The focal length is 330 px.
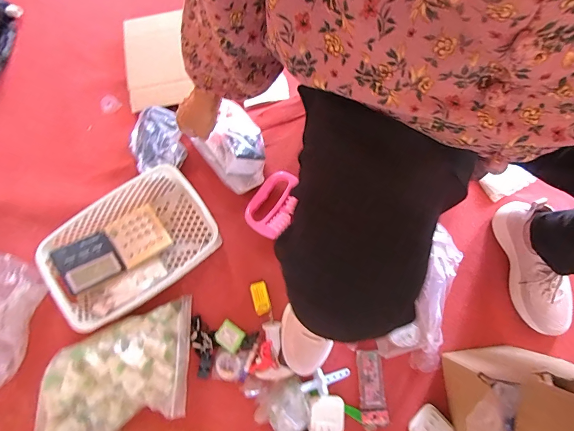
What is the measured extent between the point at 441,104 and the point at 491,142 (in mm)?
54

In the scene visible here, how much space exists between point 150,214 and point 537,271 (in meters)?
0.731

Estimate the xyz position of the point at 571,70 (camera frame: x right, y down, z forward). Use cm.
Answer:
(16.8, -8.6, 18.2)

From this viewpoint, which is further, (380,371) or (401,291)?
(380,371)

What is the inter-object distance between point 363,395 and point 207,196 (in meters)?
0.496

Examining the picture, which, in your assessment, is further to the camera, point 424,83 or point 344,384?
point 344,384

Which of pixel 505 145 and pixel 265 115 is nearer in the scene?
pixel 505 145

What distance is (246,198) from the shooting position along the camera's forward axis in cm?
72.7

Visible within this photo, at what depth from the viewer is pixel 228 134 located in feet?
2.174

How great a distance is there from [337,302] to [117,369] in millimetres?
471

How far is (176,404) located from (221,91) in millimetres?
488

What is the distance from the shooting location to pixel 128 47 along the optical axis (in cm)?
78.1

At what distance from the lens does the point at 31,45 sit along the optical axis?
87.6cm

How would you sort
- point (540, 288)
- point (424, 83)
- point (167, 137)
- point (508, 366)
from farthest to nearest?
point (167, 137) → point (540, 288) → point (508, 366) → point (424, 83)

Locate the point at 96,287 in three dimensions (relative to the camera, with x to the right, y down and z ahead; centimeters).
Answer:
(-34.1, 13.0, 63.3)

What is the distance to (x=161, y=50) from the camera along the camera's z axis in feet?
2.533

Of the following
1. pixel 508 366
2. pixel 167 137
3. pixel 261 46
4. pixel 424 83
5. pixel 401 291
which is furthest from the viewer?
pixel 167 137

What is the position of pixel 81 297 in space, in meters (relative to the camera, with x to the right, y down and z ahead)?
(-0.359, 0.145, 0.620)

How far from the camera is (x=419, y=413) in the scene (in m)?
0.585

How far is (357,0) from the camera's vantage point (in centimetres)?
18.9

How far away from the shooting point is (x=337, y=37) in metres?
0.224

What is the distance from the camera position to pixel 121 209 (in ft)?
2.203

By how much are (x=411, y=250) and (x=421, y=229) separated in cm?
2.1
